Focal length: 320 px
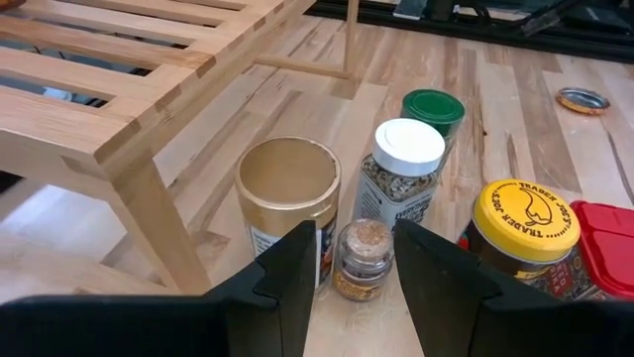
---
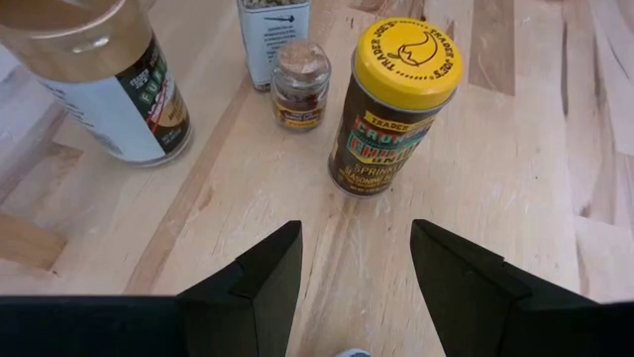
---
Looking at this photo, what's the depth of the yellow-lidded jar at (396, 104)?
Looks like 14.0 cm.
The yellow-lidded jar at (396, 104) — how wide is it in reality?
Something like 4.4 cm.
